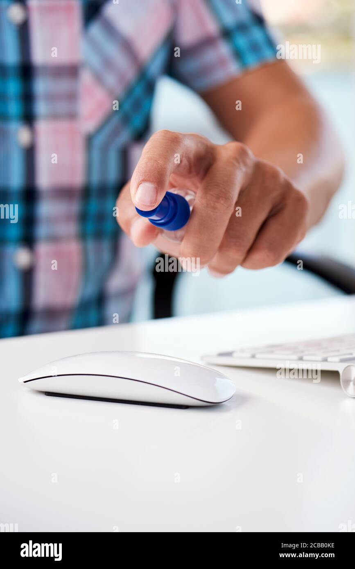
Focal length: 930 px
The clear plastic bottle lies at roughly 51 centimeters from the camera.
Of the point at (102,365) and the point at (284,231), the lower depth value goes to the point at (102,365).
From the viewpoint of this photo, the white computer mouse is 46 centimeters away.
Between the point at (243,157) and the point at (137,479), the greater distance from the camera belongs to the point at (243,157).
In the real scene, the clear plastic bottle at (172,213) and the white computer mouse at (132,379) are separated by 10 centimeters, point to point.
